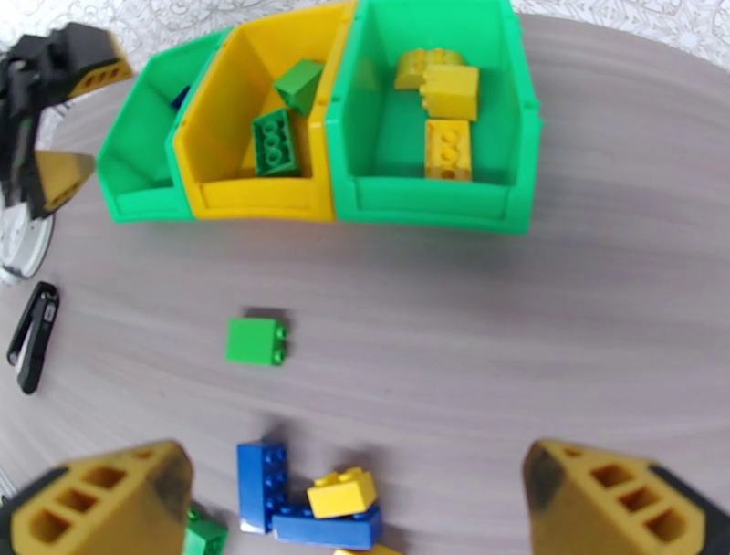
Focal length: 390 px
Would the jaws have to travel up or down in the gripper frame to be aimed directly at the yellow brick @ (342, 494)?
Down.
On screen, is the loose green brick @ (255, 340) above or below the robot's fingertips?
Above.
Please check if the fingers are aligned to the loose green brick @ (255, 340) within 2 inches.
No.
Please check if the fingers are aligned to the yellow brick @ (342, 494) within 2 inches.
No.
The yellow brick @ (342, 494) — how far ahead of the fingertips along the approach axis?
Around 5.8 centimetres.
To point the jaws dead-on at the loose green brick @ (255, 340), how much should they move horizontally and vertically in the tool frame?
7.5 centimetres to the left, 6.9 centimetres down.
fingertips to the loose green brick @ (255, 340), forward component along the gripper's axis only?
Around 14.9 centimetres.
